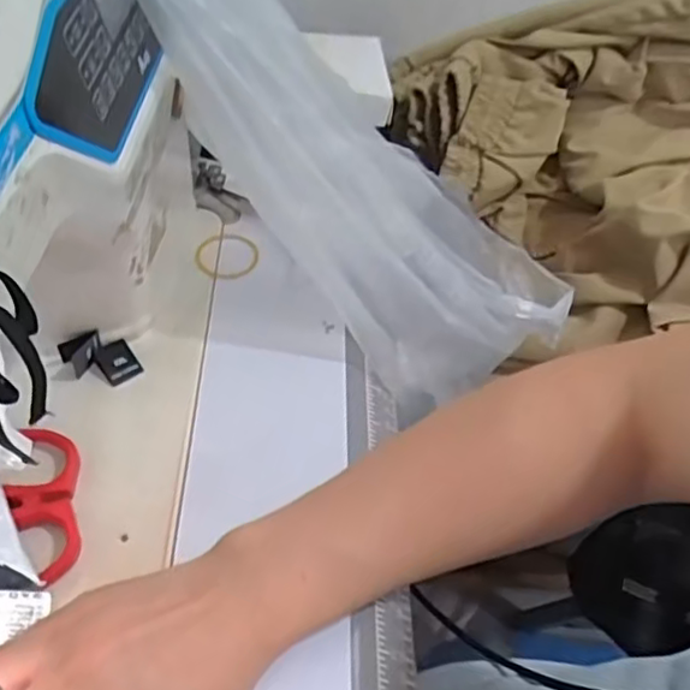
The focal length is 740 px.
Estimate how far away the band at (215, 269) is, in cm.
49.5
